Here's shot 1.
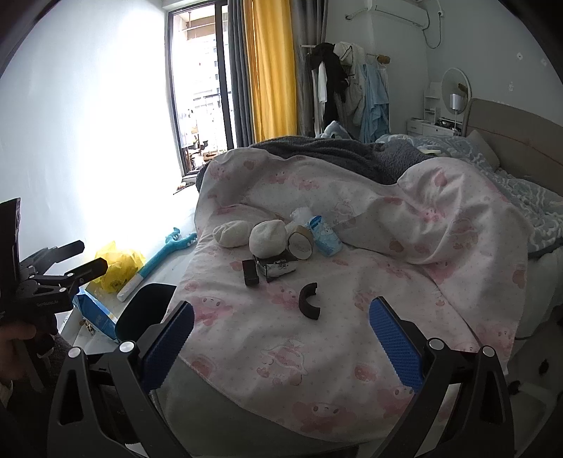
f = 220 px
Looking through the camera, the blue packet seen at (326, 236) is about 39.0 cm away.
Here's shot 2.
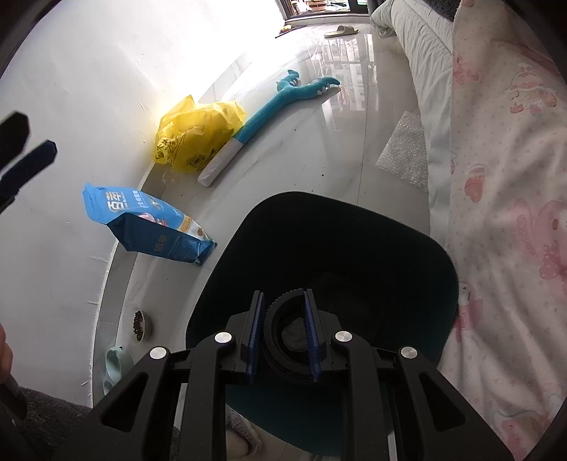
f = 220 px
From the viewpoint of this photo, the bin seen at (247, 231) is 22.0 cm away.
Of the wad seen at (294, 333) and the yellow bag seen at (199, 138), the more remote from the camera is the yellow bag.
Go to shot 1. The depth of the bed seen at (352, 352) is 20.9 cm.
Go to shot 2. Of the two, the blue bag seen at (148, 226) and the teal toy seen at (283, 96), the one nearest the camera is the blue bag.
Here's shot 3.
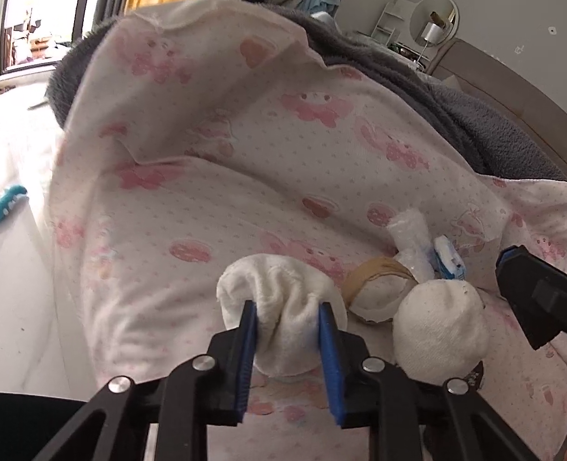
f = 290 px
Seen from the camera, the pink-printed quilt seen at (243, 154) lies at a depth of 24.5 cm.
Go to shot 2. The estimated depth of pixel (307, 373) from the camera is 8.6 cm.
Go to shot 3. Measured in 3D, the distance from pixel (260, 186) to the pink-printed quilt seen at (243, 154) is 3.4 cm.
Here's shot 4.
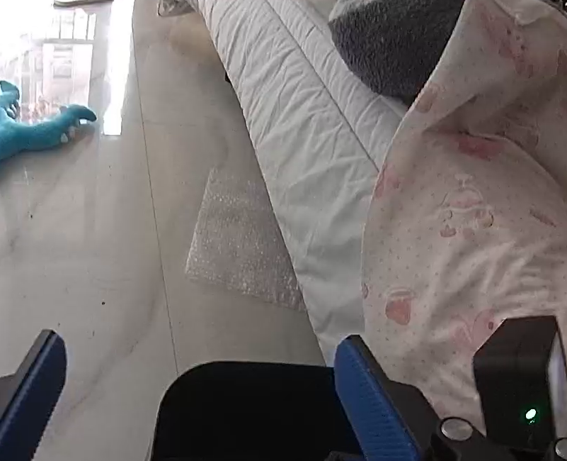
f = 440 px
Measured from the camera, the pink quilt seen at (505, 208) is 33.5 cm away.
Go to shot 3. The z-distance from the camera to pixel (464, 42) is 145.1 cm.
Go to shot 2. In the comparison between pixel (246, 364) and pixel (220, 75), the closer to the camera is pixel (246, 364).
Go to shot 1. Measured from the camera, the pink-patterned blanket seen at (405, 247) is 34.0 cm away.
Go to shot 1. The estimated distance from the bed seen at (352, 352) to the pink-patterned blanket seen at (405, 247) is 22.2 cm.
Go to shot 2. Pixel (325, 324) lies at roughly 9.0 cm from the camera.
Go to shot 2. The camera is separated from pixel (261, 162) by 62.6 cm.
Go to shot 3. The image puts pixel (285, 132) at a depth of 24.6 cm.
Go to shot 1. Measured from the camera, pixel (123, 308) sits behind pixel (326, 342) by 58.0 cm.
